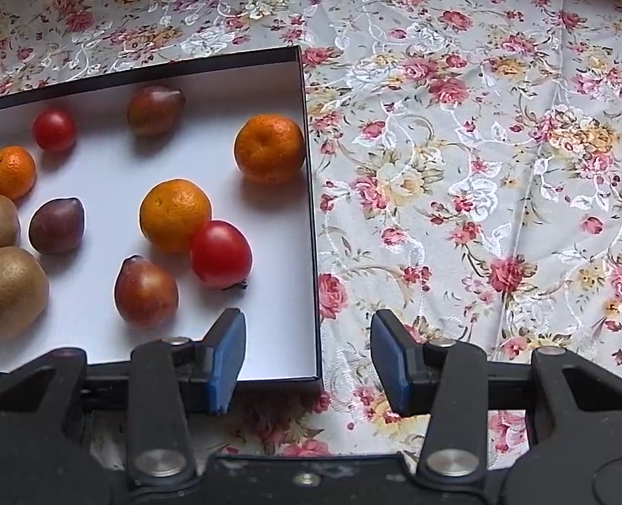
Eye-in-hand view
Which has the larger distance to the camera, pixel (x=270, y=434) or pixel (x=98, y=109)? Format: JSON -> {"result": "pixel (x=98, y=109)"}
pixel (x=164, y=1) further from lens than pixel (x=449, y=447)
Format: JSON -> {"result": true}
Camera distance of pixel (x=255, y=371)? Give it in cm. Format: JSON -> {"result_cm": 25.5}
